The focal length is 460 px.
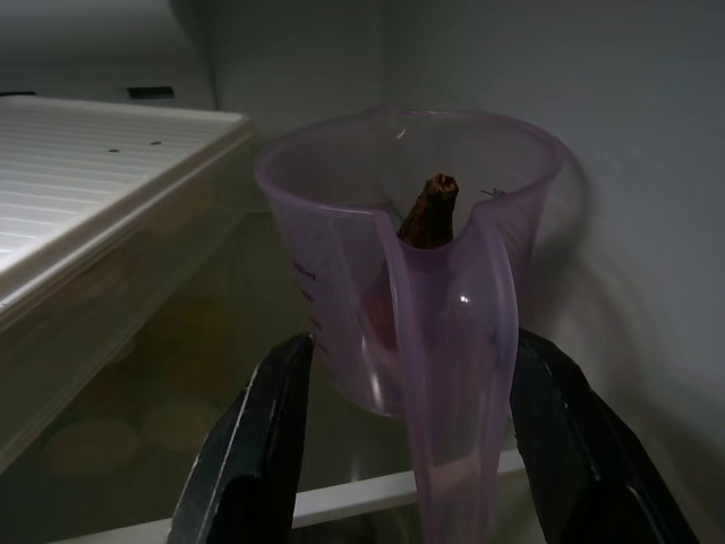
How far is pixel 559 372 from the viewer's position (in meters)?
0.08

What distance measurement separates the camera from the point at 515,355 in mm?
93

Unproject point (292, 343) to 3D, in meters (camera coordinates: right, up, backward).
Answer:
(-0.014, -0.015, -0.095)

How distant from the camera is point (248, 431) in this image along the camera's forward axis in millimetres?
72

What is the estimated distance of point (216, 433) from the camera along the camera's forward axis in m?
0.07

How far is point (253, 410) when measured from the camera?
0.248 ft

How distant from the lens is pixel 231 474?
0.07 m

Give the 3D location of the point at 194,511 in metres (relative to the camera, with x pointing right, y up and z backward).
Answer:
(-0.022, -0.033, -0.062)

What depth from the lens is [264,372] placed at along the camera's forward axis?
8.5 centimetres

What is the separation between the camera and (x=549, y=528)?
0.254ft
